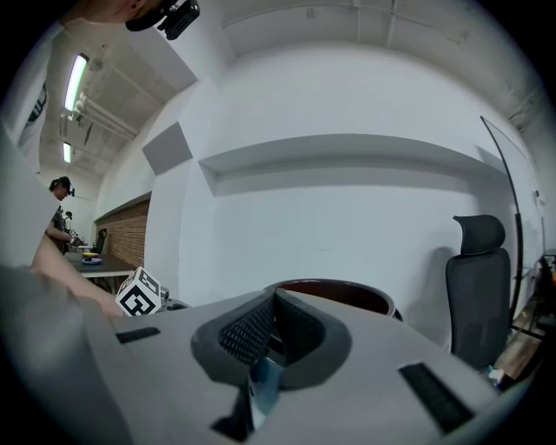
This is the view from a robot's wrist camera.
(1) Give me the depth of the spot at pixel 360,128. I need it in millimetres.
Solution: Maybe 392 mm.
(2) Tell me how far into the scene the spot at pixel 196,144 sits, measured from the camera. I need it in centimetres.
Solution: Looks like 55.1 cm.
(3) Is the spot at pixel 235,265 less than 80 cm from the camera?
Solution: Yes
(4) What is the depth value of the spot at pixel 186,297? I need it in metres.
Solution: That's 0.478 m.
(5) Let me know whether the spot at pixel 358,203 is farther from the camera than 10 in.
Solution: Yes
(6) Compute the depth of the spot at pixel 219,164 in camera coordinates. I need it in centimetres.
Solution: The spot at pixel 219,164 sits about 62.5 cm away.
